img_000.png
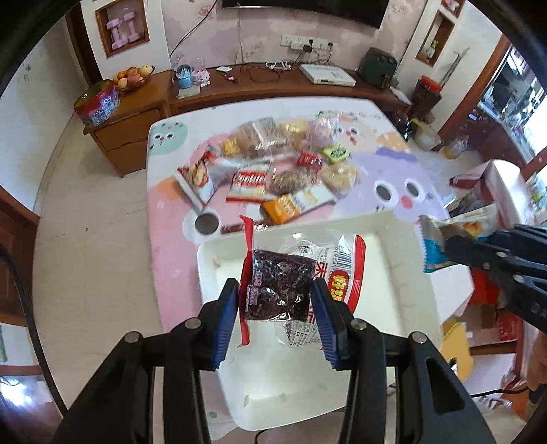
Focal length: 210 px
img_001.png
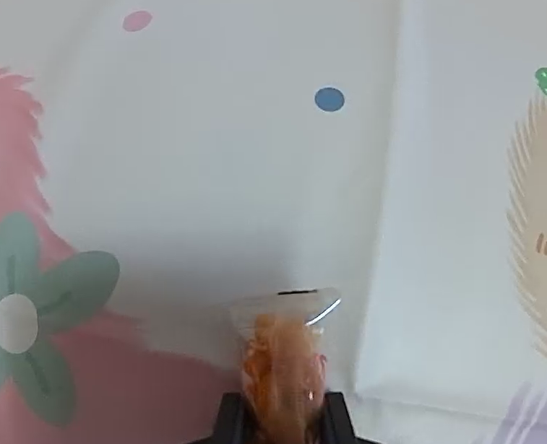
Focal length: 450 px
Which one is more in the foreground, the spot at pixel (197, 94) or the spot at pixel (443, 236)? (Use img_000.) the spot at pixel (443, 236)
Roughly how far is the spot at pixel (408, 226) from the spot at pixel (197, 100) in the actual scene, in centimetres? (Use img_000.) roughly 115.5 centimetres
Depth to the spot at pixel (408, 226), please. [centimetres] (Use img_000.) roughly 28.4 centimetres
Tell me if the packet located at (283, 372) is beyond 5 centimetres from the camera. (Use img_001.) yes
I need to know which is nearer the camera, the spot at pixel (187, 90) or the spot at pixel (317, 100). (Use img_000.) the spot at pixel (317, 100)
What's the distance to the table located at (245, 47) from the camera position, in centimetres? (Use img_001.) roughly 16.7 centimetres
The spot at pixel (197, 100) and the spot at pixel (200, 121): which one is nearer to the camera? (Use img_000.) the spot at pixel (200, 121)
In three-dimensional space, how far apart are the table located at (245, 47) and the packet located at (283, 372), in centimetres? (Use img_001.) roughly 12.6 centimetres
